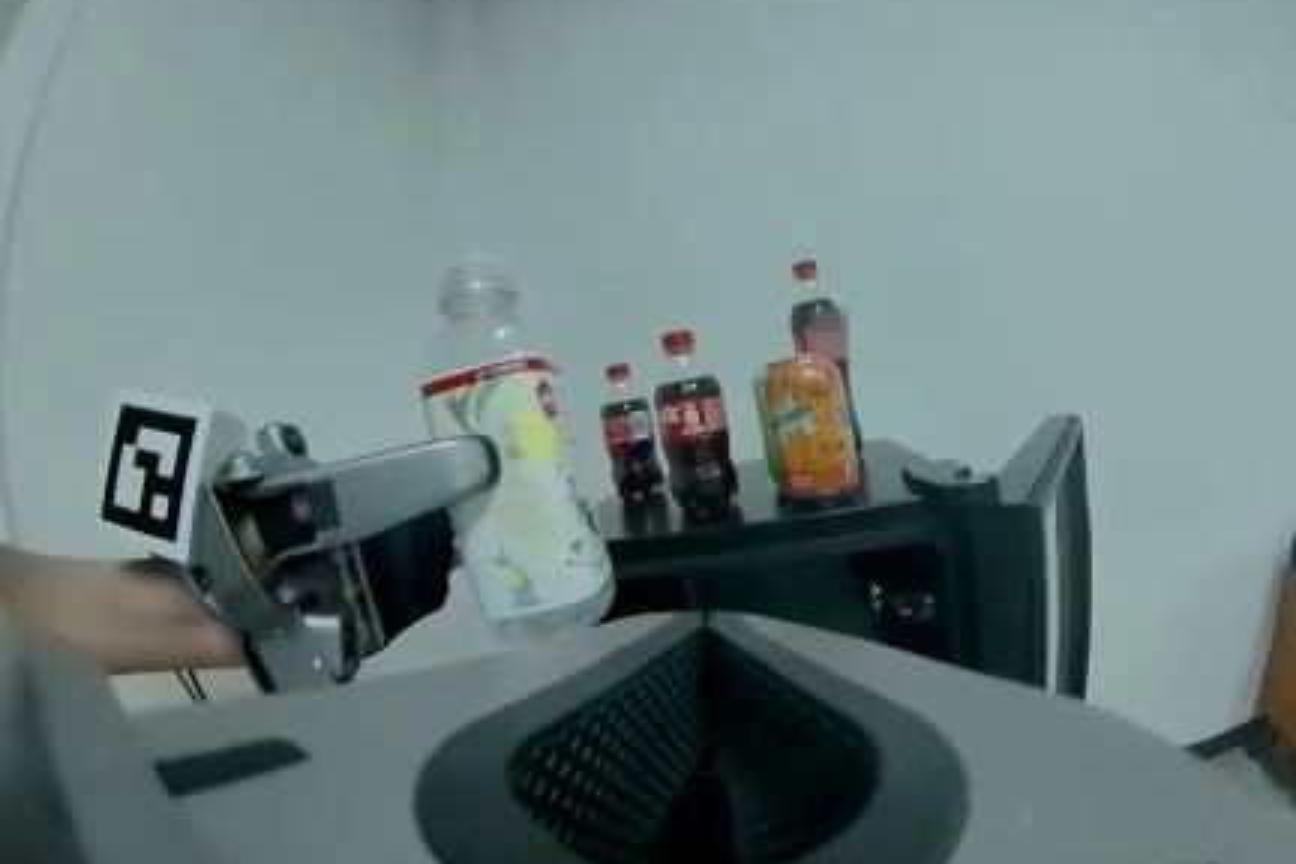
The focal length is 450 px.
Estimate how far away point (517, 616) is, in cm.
18.0
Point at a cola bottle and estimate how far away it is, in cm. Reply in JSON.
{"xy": [622, 418], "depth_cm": 51.4}
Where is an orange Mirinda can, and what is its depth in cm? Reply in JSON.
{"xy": [811, 412], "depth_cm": 33.8}
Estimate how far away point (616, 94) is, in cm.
92.4
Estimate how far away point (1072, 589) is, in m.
0.479
